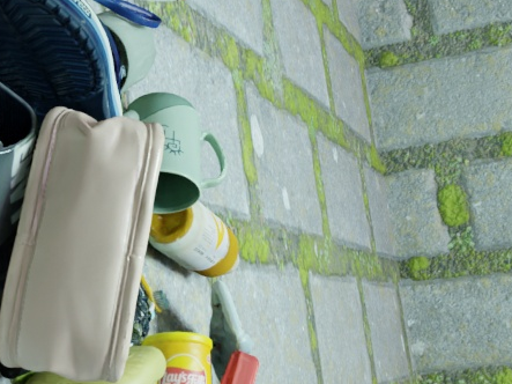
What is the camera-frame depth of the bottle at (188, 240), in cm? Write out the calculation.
Edges: (148, 240), (237, 240)
Actual size across the line of sight ≈ 10.0 cm
Size in pixels = 237 - 148 = 89 px
Focal length ≈ 1060 px
Depth = focal length * actual size / size in pixels = 1060 * 10.0 / 89 = 119.1 cm
